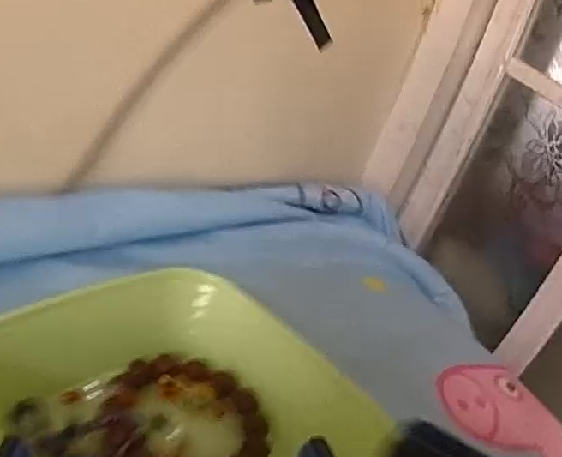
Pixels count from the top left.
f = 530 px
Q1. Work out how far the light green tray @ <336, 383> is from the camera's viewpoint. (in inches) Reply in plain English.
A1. Maybe 10.6 in.

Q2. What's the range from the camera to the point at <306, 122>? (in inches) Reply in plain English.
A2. It's about 20.6 in away.

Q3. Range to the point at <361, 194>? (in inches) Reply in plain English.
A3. Roughly 22.8 in from the viewpoint.

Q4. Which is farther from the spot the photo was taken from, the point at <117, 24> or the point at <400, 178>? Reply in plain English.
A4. The point at <400, 178> is the farther one.

